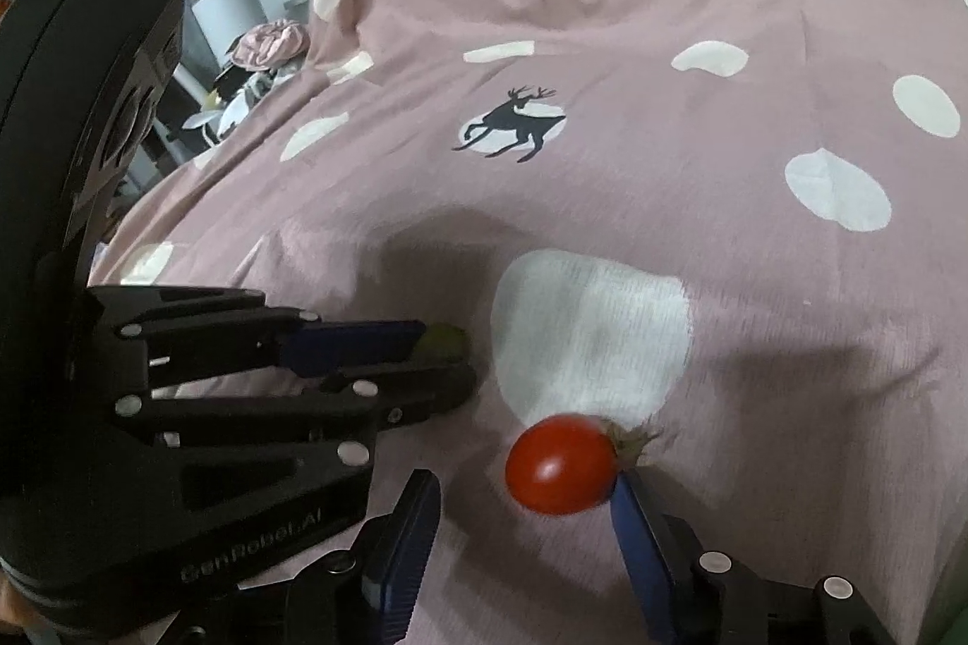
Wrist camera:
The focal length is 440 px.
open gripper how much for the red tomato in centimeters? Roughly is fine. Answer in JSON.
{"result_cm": 3}
